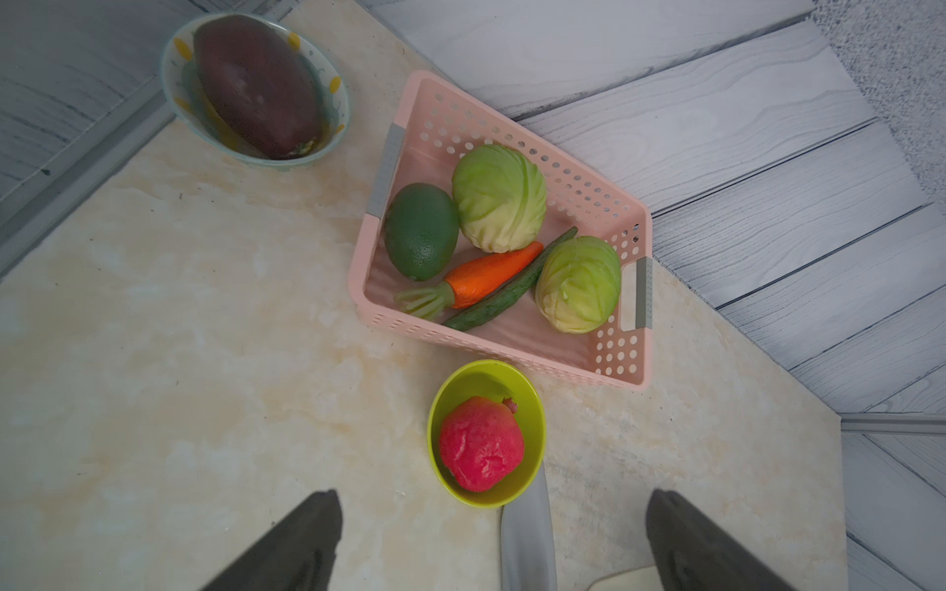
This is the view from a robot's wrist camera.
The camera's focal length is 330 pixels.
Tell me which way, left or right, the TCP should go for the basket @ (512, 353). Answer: Confirmed: right.
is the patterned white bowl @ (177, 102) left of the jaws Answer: Yep
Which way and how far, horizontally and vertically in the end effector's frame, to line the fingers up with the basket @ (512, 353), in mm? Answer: To center the basket @ (512, 353) on the tool axis, the gripper moves 26 mm to the right and 69 mm down.
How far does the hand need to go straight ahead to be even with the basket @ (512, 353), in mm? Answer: Something like 169 mm.
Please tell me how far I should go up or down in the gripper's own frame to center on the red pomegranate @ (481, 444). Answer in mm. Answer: The gripper's vertical error to the red pomegranate @ (481, 444), expressed in its own frame, is 111 mm down.
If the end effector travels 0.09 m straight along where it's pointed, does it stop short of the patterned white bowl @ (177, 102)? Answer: Yep
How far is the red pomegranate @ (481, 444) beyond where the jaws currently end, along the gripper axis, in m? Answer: About 0.117 m.
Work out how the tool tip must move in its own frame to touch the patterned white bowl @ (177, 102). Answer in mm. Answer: Move 205 mm to the left, 103 mm up and 195 mm forward.
